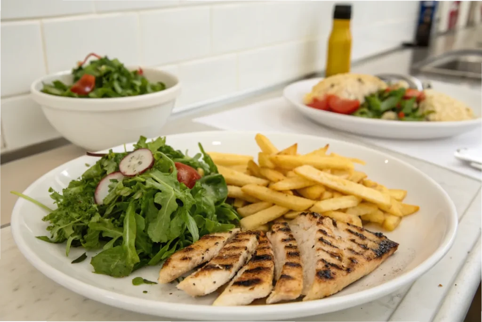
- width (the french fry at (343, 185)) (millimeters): 10
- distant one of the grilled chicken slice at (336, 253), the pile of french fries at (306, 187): pile of french fries
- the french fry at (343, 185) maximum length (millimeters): 76
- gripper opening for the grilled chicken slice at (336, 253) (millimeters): 60
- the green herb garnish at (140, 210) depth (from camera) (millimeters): 457
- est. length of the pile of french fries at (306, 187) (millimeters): 151
